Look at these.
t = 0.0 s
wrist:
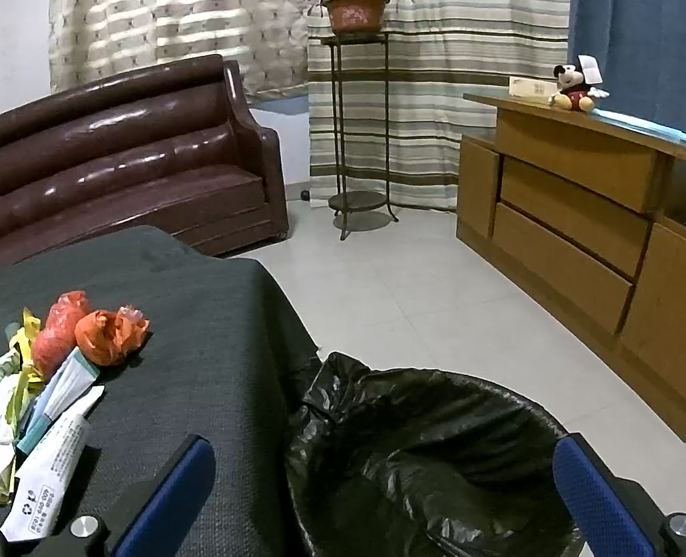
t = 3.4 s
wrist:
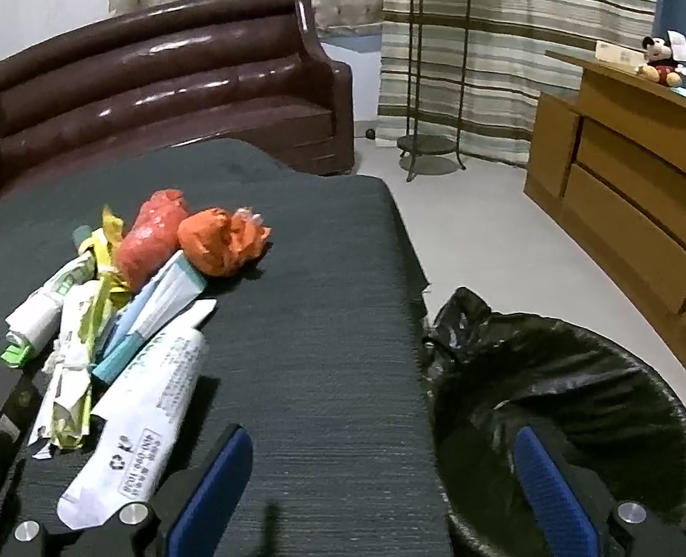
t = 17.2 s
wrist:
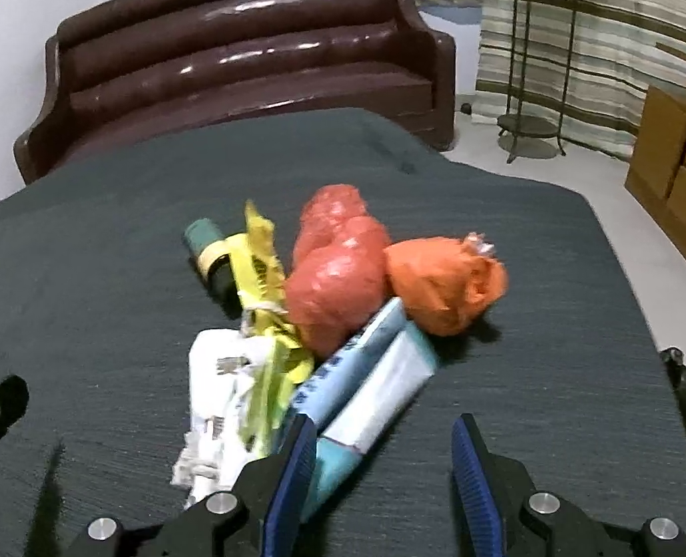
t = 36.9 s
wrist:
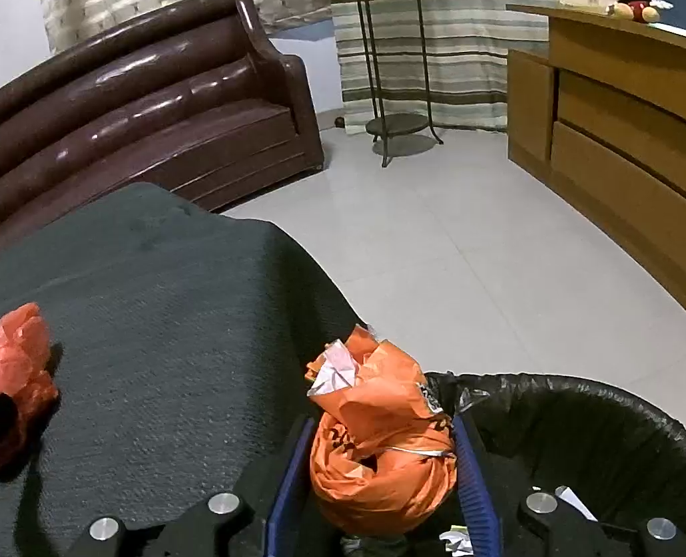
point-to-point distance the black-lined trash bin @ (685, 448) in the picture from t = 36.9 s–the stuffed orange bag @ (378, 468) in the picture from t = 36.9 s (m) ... 0.23
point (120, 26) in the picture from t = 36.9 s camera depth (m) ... 1.49
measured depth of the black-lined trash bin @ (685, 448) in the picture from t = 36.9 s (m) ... 0.17
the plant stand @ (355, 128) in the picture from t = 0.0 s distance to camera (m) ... 1.98
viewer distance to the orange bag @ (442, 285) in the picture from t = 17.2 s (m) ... 0.15
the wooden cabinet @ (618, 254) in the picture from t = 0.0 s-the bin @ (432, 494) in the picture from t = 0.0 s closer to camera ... bin
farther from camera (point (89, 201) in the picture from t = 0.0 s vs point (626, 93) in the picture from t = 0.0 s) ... point (89, 201) in the picture from t = 0.0 s
